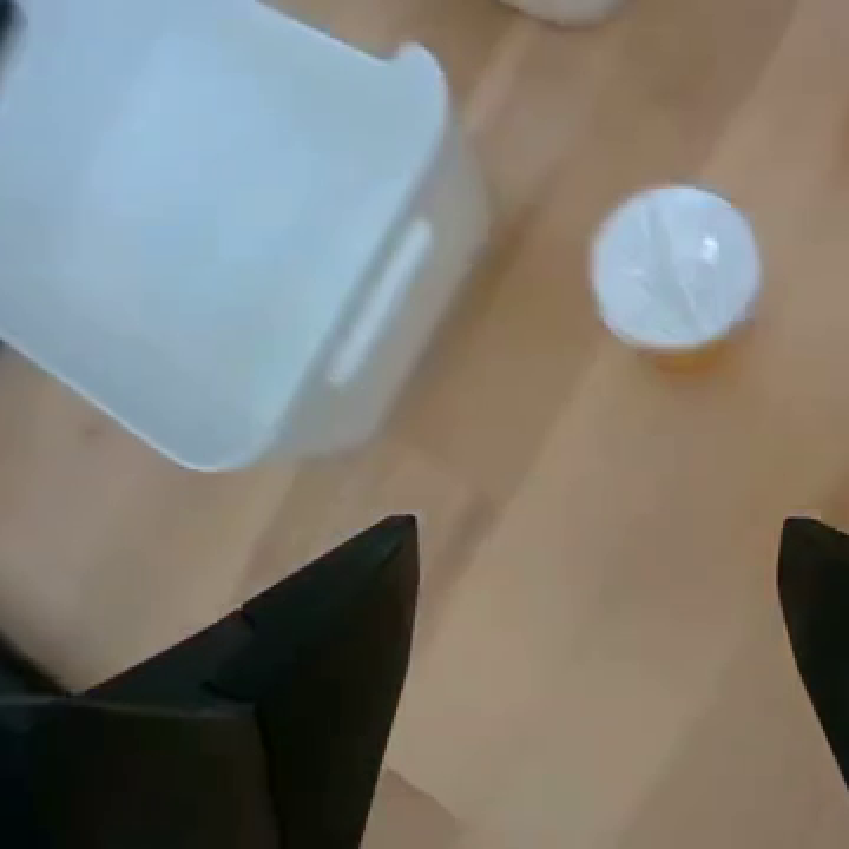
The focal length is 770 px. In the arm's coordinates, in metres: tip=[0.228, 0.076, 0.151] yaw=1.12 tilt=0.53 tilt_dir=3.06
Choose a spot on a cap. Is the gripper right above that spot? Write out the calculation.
Cap: pixel (675, 267)
Spot straight below the gripper: (653, 554)
Gap right in the picture ≈ 0.011 m
Gap up in the picture ≈ 0.076 m
Picture right, in the arm's axes = (cos(yaw), sin(yaw)) = (cos(1.12), sin(1.12)) = (0.436, 0.900)
Picture up, in the arm's axes = (-sin(yaw), cos(yaw)) = (-0.900, 0.436)
Move = gap right × picture right + gap up × picture up = 0.011 × (0.436, 0.900) + 0.076 × (-0.900, 0.436) = (-0.064, 0.043) m
Target = tip + move = (0.228, 0.076) + (-0.064, 0.043) = (0.164, 0.119) m
Length of the move = √((-0.064)² + 0.043²) = 0.077 m
Lined up (within 0.02 m)? 0.077 ≥ 0.02, so no
